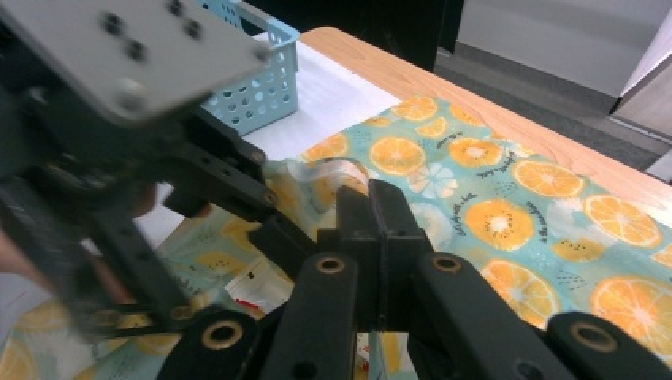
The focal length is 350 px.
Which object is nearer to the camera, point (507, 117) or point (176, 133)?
point (176, 133)

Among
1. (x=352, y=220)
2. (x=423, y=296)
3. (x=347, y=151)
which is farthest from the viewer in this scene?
(x=347, y=151)

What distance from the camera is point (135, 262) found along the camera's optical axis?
0.302 ft

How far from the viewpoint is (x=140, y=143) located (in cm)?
10.5

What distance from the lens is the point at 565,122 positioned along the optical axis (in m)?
1.345

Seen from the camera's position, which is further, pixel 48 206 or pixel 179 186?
pixel 179 186

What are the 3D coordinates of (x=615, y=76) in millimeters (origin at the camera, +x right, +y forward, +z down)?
(1051, 1281, -423)

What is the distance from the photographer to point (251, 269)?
234mm

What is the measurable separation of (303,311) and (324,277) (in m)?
0.013

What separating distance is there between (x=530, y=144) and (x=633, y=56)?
1285 millimetres

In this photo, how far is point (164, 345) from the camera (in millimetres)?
215

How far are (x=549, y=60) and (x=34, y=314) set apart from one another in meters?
1.755

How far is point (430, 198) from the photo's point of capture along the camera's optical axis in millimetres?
282

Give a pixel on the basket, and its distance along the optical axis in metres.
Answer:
(262, 95), 0.345 metres

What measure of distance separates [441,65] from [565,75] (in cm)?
54.3

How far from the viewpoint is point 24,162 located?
8.4 centimetres

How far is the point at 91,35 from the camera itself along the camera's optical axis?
6.9cm

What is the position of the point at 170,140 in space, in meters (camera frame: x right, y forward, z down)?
(-0.058, 0.121, -0.017)
